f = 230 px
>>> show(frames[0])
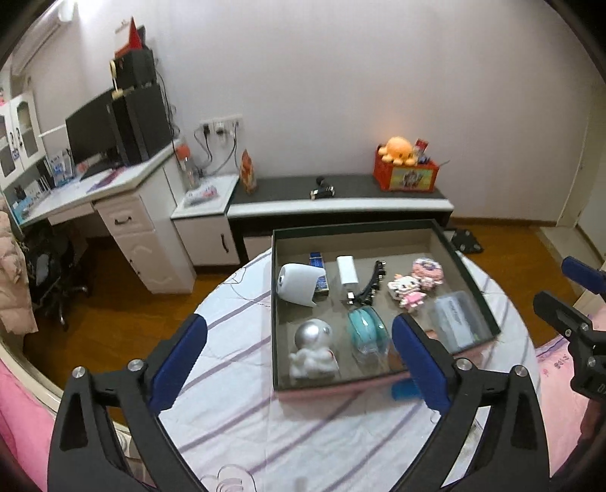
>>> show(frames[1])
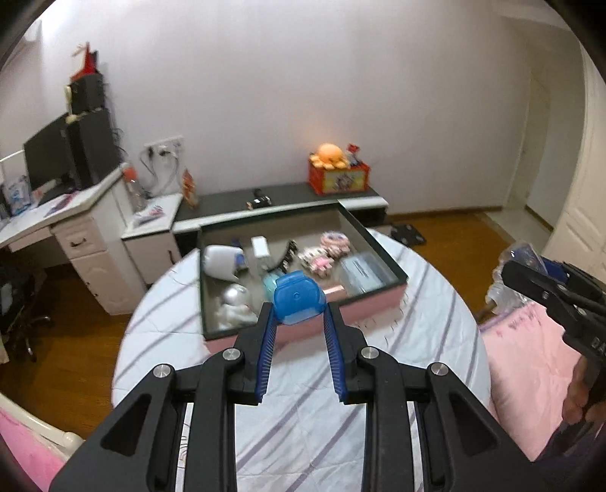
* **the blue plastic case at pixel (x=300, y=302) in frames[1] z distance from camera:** 4.3 inches.
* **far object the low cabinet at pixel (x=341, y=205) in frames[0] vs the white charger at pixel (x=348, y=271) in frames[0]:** The low cabinet.
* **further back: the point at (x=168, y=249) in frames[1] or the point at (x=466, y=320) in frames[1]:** The point at (x=168, y=249) in frames[1].
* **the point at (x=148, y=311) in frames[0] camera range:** 44.3 inches.
